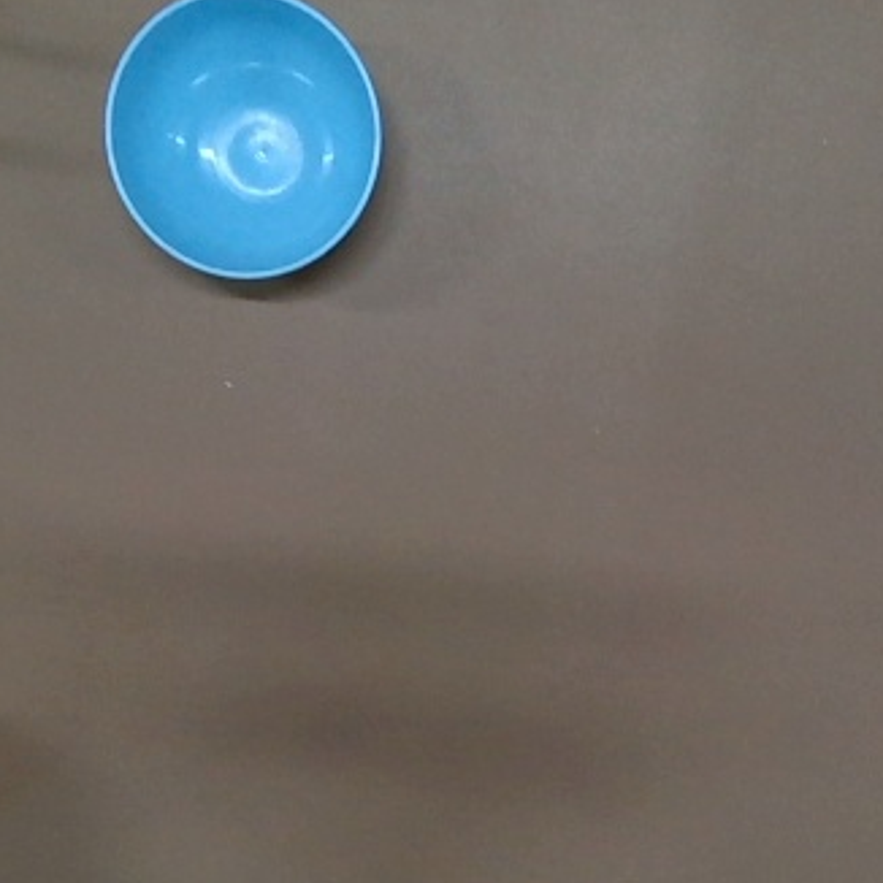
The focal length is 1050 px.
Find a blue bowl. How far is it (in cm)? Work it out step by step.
Position in the image: (239, 117)
Endpoints: (106, 132), (380, 132)
Size in the image = 380 - 106 = 274 px
Real size ≈ 13.3 cm
Distance from the camera = focal length * real size / size in the image = 1050 * 13.3 / 274 = 51.0 cm
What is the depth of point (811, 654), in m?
0.61
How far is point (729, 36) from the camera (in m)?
0.54
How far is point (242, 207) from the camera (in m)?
0.55
